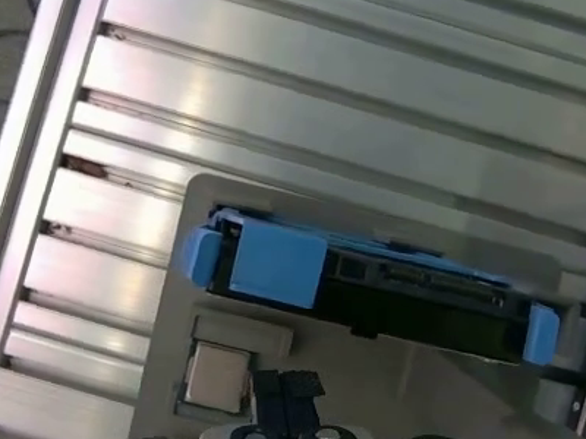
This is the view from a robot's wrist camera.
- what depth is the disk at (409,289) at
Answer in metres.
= 0.185
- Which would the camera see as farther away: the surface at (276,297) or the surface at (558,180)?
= surface at (558,180)
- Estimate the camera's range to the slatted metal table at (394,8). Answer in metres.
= 0.338
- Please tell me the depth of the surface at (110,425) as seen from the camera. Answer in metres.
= 0.332
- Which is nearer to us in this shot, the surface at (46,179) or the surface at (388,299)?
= surface at (388,299)
